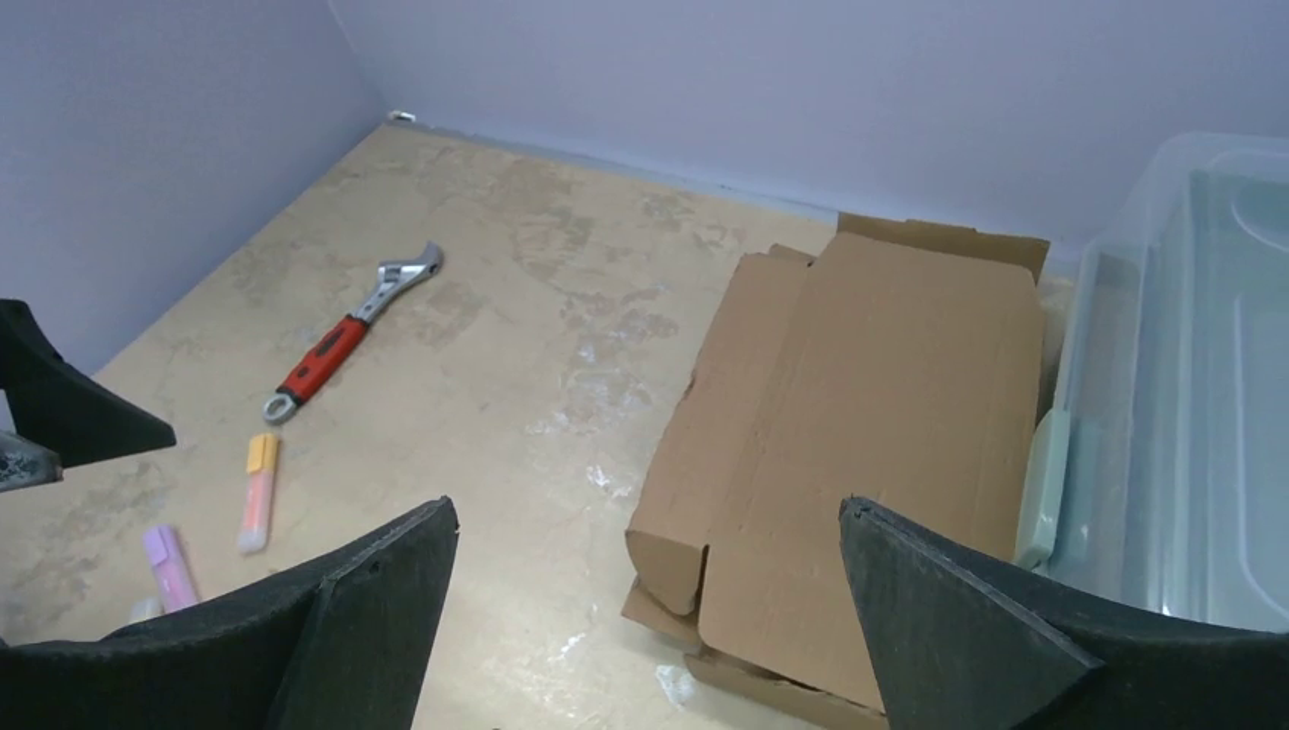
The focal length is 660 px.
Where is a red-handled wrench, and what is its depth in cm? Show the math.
Position in the image: (400, 274)
Endpoints: (263, 413), (432, 244)
Span in the image = √((432 - 263)² + (413 - 244)²) = 239 px
Real span ≈ 24.9 cm
Depth = focal length · real span / span in the image = 660 · 24.9 / 239 = 68.8 cm
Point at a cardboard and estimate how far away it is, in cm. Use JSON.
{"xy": [861, 394], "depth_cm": 47.2}
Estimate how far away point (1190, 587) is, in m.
0.239
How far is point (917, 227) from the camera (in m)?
0.562
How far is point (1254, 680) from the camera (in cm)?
4.8
